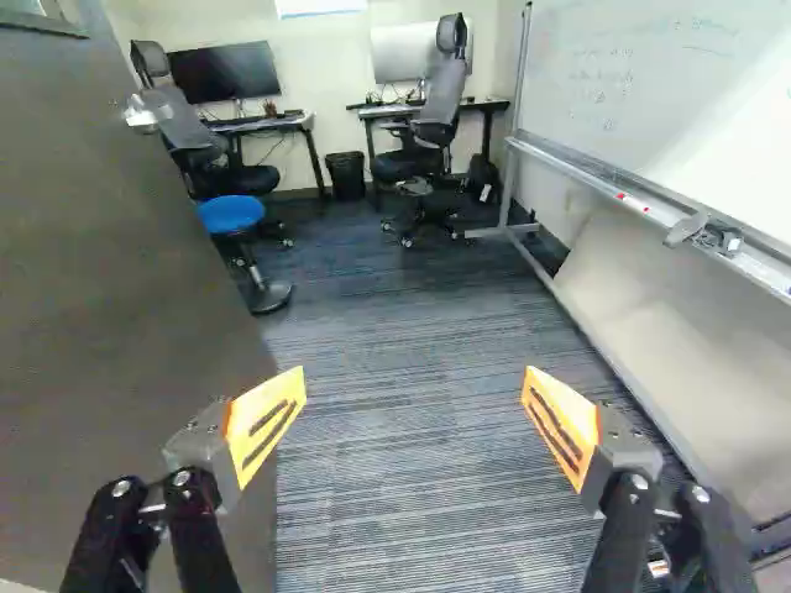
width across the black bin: 0.30 metres
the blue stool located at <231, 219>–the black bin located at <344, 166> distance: 1.75 metres
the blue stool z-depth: 1.31 metres
